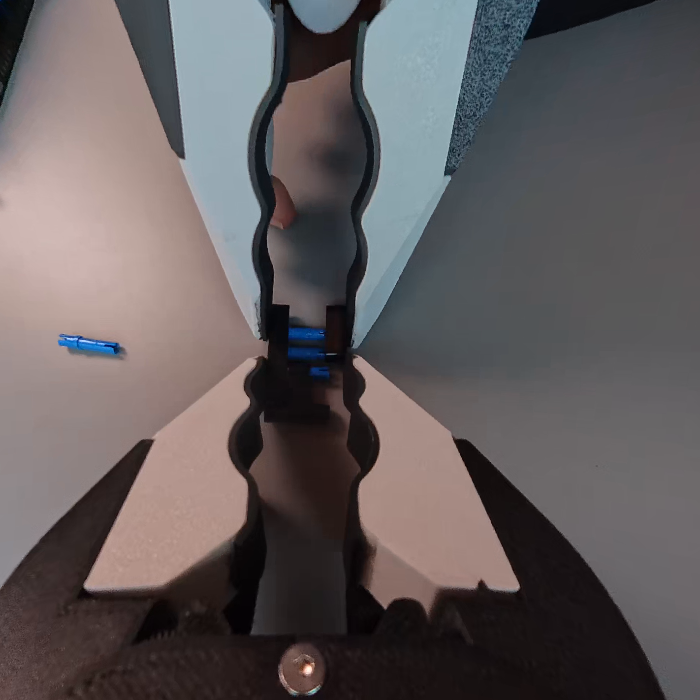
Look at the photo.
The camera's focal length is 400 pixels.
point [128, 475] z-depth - 0.076 m
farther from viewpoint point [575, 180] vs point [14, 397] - point [575, 180]
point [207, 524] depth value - 0.067 m
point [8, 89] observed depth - 0.197 m
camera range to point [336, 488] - 0.141 m
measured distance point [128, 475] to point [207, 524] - 0.023 m
